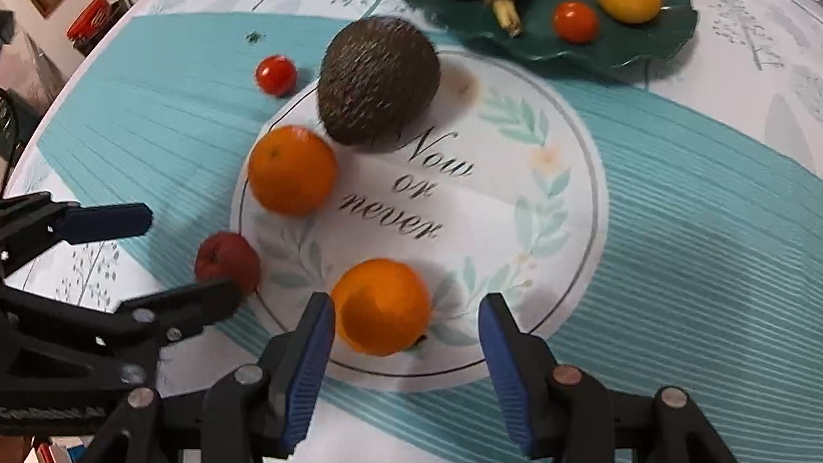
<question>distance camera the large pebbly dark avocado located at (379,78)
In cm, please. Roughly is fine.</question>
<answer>17 centimeters.</answer>
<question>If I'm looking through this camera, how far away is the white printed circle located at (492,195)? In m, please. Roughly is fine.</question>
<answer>0.18 meters.</answer>
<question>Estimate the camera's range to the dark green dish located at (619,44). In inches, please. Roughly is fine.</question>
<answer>8 inches.</answer>
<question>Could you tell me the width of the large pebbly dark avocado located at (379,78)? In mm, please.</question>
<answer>59 millimeters.</answer>
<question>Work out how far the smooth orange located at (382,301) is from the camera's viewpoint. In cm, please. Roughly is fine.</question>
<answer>13 centimeters.</answer>
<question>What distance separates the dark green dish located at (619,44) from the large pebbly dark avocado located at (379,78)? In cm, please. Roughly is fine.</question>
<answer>17 centimeters.</answer>
